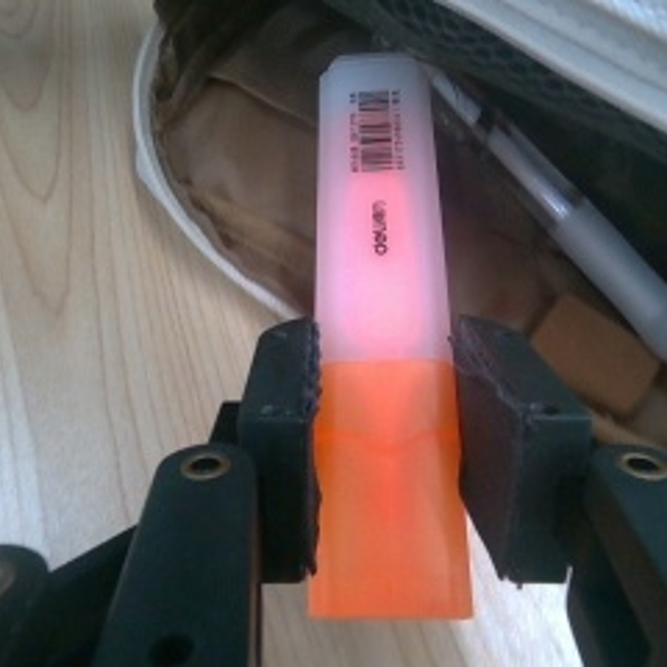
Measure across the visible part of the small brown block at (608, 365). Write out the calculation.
Actual size: about 2.6 cm
Edge pixels: (545, 318), (645, 393)
Size in pixels = sqrt((645 - 545)^2 + (393 - 318)^2) = 125 px
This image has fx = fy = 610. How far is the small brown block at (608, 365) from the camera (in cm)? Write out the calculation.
Distance from the camera = focal length * actual size / size in pixels = 610 * 2.6 / 125 = 12.7 cm
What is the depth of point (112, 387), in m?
0.151
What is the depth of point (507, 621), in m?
0.125
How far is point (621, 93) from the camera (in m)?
0.096
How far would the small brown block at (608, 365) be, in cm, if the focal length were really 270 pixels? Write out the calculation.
Distance from the camera = focal length * actual size / size in pixels = 270 * 2.6 / 125 = 5.6 cm
